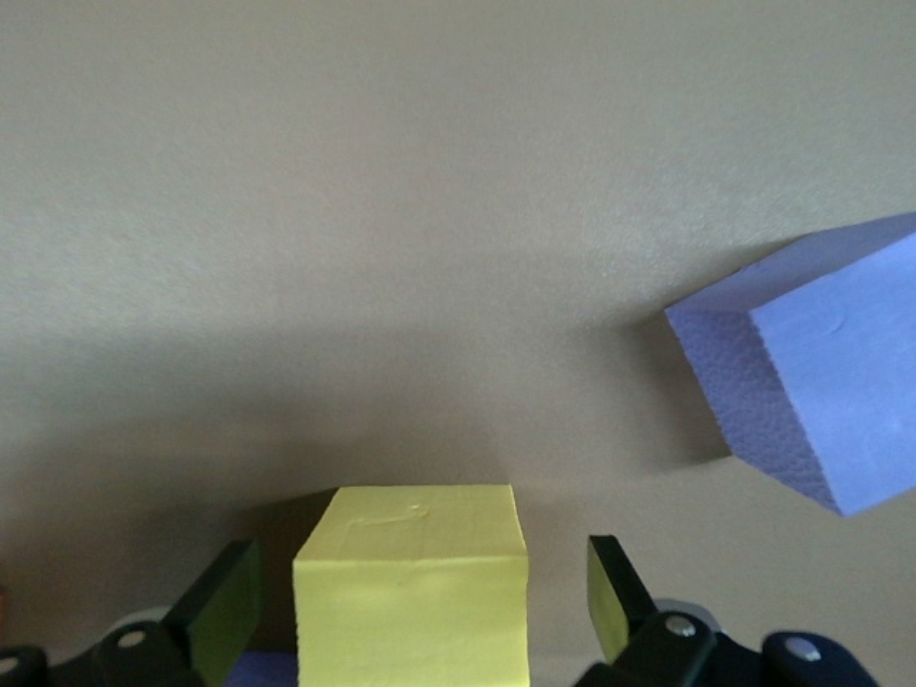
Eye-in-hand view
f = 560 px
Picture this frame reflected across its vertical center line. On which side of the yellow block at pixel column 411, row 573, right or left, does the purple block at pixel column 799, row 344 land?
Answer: Left.
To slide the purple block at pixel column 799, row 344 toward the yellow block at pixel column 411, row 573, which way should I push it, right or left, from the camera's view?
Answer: Left.
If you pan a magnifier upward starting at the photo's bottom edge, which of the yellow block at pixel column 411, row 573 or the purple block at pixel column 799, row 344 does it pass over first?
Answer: The yellow block.
